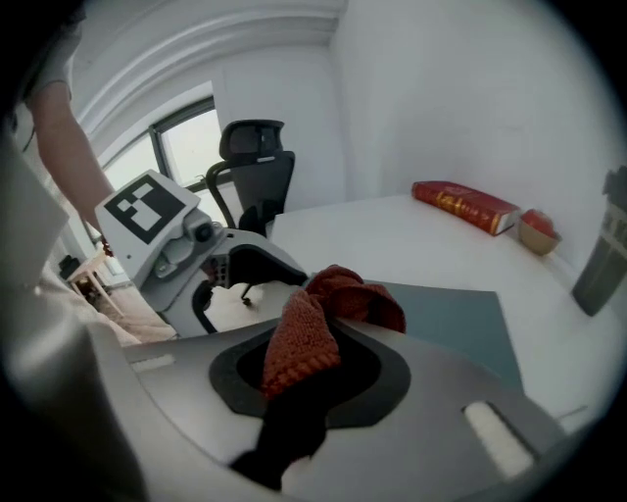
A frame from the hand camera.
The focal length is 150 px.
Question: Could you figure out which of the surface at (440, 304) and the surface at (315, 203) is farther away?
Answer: The surface at (315, 203)

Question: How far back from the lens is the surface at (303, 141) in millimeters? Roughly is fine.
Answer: 1127 mm

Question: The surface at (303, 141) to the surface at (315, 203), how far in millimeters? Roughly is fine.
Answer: 579 mm

